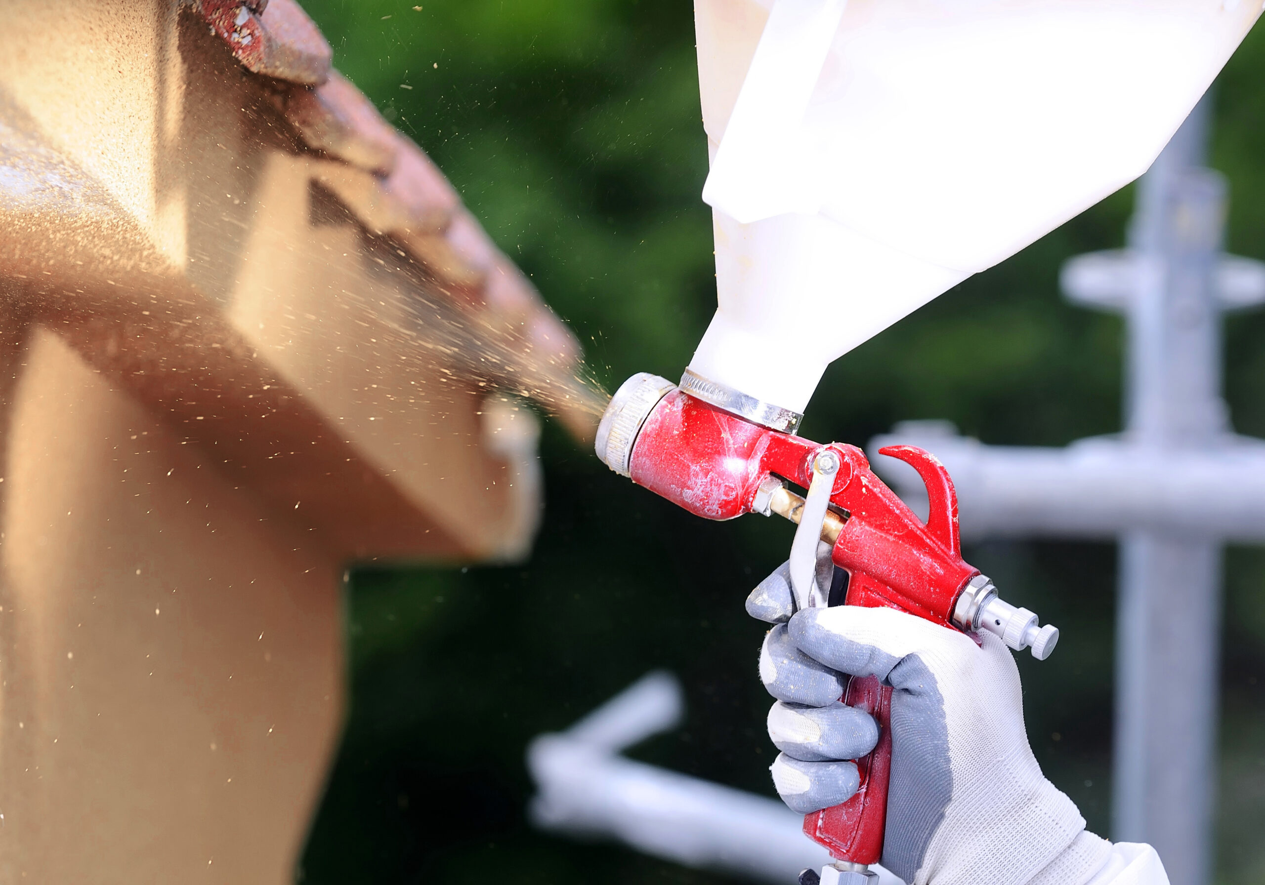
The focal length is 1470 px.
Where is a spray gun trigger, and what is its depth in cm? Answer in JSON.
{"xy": [812, 531], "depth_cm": 57.4}
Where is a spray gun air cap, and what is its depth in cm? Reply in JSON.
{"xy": [628, 419], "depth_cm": 58.7}
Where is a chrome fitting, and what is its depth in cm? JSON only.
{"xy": [740, 403], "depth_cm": 57.5}
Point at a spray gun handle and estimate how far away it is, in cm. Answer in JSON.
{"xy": [873, 697], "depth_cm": 60.2}
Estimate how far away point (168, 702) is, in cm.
70.2
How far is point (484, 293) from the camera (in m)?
0.730
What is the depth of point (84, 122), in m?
0.556
